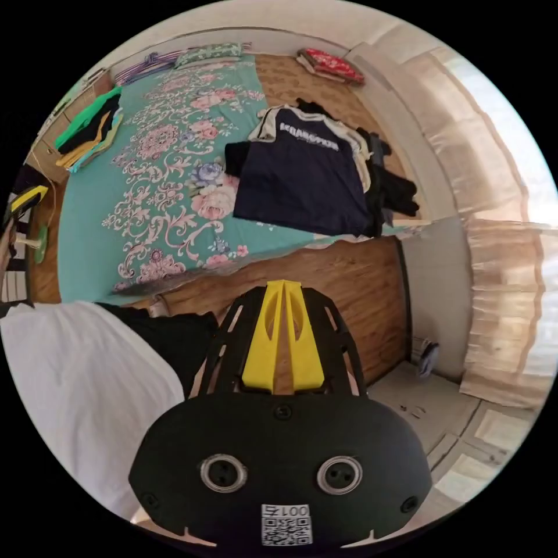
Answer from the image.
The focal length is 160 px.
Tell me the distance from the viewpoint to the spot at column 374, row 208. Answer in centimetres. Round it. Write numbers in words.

Sixty-five centimetres.

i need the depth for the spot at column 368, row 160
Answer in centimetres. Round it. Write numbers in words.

Sixty-four centimetres.

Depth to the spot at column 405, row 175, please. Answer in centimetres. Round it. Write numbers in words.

Seventy-nine centimetres.

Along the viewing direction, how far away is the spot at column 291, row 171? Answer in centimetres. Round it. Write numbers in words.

Fifty-two centimetres.

